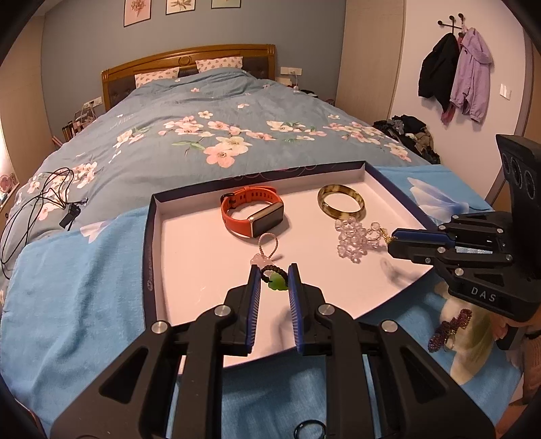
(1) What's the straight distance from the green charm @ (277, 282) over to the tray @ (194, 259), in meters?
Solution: 0.093 meters
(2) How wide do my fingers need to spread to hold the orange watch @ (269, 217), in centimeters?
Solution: 6.2 centimeters
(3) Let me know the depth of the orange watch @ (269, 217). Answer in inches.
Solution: 8.0 inches
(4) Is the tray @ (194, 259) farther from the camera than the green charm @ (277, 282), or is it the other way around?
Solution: the tray
